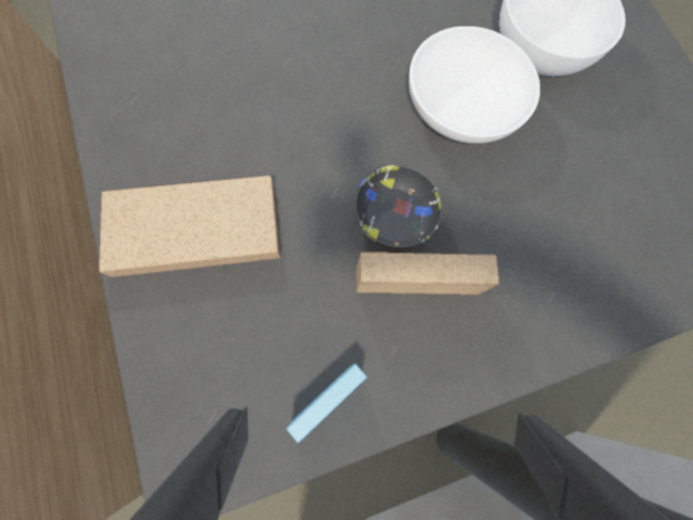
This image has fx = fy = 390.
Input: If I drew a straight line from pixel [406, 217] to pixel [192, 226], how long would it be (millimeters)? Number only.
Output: 227
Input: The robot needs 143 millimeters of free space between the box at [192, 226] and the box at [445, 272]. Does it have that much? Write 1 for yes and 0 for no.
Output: 0
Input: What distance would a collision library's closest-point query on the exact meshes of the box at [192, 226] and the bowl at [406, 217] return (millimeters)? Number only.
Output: 84
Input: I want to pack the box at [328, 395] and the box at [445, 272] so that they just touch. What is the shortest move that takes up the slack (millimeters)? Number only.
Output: 74
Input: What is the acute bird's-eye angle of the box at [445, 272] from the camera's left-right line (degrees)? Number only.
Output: 0
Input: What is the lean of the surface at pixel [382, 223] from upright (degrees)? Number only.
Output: 90
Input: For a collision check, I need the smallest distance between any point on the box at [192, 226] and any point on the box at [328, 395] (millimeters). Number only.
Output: 135
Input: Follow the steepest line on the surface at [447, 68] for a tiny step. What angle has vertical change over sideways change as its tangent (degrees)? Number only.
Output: 30
